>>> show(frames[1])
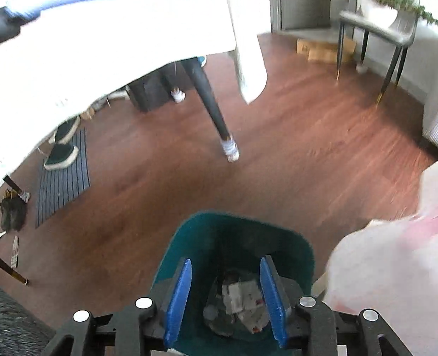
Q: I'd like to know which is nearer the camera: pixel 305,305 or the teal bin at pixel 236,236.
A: Pixel 305,305.
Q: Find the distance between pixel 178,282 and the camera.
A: Roughly 9.2 cm.
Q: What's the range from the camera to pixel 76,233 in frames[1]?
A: Roughly 70.5 cm.
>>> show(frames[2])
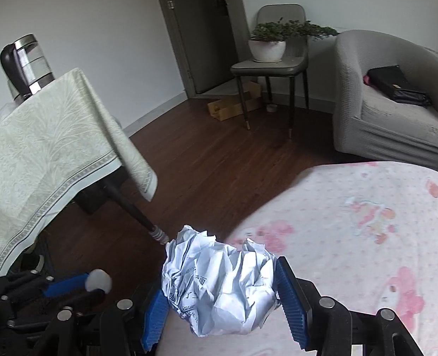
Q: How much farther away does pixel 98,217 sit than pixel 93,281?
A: Roughly 91.3 cm.
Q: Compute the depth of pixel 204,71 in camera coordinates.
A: Roughly 225.6 cm.
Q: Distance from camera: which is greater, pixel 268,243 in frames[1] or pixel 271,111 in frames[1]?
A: Pixel 271,111 in frames[1].
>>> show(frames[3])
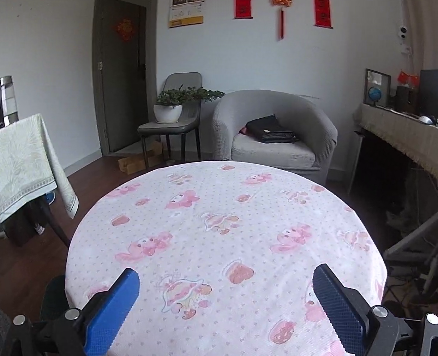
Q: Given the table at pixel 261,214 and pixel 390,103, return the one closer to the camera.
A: The table at pixel 261,214.
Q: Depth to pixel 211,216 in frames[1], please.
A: Roughly 35.1 cm.
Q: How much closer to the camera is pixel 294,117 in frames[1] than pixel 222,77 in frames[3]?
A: 76.2 cm.
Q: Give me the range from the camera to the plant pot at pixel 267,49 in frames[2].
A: Roughly 108.2 cm.
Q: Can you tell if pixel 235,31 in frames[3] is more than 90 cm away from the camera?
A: Yes.
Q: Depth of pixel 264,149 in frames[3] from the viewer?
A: Roughly 119.3 cm.
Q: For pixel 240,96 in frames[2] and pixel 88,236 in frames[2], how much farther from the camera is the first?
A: Roughly 32.1 cm.
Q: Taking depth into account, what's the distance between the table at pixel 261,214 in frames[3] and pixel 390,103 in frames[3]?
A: Roughly 172.4 cm.
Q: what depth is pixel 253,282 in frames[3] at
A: Roughly 22.0 cm.
